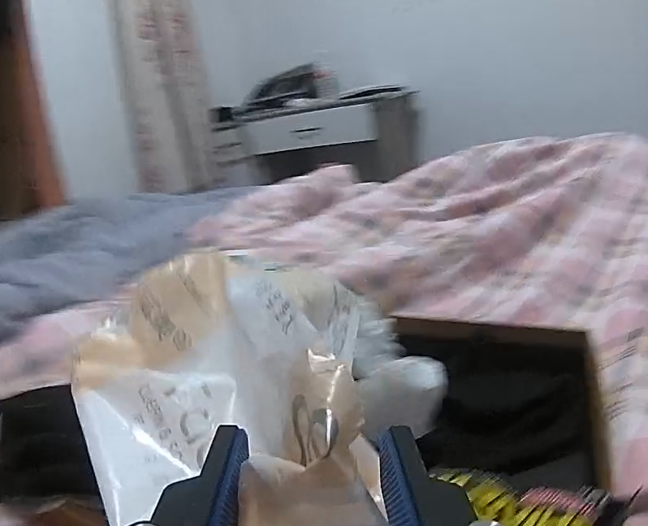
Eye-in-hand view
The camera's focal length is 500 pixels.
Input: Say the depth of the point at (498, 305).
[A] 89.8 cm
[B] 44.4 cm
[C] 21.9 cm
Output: B
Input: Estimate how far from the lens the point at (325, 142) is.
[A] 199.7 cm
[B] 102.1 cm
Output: A
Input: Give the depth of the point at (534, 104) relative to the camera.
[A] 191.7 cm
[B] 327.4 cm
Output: A
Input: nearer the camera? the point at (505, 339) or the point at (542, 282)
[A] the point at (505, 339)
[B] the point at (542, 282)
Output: A
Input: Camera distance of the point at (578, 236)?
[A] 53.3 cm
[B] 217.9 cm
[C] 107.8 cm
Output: A
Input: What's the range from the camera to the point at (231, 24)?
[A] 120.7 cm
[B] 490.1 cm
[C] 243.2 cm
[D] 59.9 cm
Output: C
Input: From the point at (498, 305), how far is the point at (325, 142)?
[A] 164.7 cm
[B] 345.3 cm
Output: A
